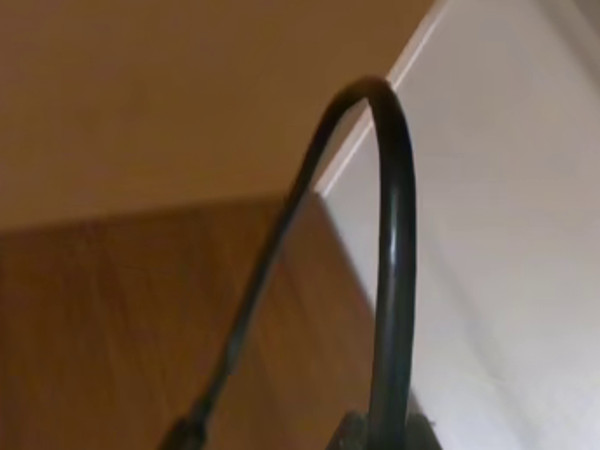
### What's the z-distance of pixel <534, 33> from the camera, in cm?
42.9cm

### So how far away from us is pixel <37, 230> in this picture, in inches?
22.5in

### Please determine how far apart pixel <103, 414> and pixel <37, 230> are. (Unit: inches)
7.3in

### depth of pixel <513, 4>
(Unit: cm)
44.3cm

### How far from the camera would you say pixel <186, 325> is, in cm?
57.4cm

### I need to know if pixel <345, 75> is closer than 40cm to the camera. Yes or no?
no

